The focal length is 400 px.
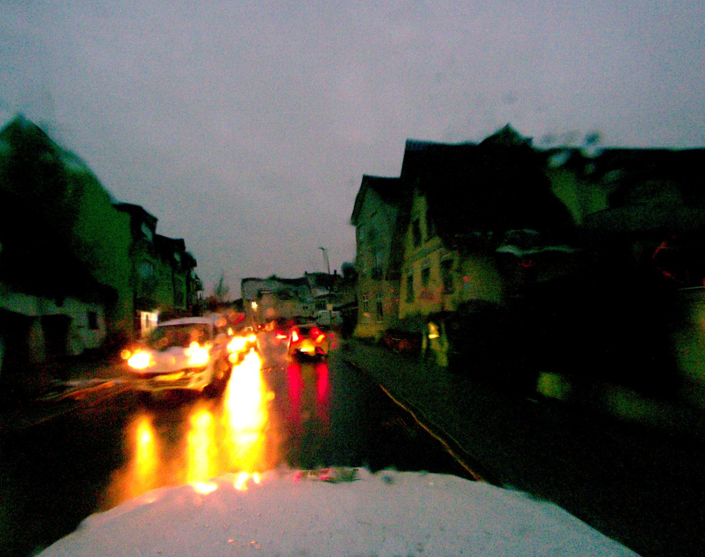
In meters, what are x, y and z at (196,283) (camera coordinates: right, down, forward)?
(-21.61, 0.79, 53.27)

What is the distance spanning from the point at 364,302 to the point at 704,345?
31.1 m

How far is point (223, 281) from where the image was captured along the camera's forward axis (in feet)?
155

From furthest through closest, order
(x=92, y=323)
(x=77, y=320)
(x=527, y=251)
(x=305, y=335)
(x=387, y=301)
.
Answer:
1. (x=387, y=301)
2. (x=92, y=323)
3. (x=77, y=320)
4. (x=305, y=335)
5. (x=527, y=251)

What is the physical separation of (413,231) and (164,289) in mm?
21052

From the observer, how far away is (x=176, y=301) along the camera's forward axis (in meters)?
34.1

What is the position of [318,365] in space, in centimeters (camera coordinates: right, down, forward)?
(-144, 348, 1562)

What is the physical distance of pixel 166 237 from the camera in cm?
3364

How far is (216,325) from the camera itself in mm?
10029

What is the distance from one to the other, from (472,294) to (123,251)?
19.6 m

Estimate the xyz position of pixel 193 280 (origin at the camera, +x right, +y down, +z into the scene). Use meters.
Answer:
(-18.70, 0.24, 45.19)

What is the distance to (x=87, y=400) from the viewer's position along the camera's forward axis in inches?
321

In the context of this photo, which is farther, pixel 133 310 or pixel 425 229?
pixel 133 310

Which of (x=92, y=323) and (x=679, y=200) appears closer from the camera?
(x=679, y=200)

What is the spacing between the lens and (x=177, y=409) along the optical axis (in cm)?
793

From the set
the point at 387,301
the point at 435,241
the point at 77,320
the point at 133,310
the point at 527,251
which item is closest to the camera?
the point at 527,251

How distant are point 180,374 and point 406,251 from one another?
14515mm

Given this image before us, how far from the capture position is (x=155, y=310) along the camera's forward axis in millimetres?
27238

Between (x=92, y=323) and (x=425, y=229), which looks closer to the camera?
(x=425, y=229)

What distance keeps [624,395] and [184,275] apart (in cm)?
3902

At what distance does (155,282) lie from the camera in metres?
27.4

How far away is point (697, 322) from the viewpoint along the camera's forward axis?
12.6ft

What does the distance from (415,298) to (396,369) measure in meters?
8.02
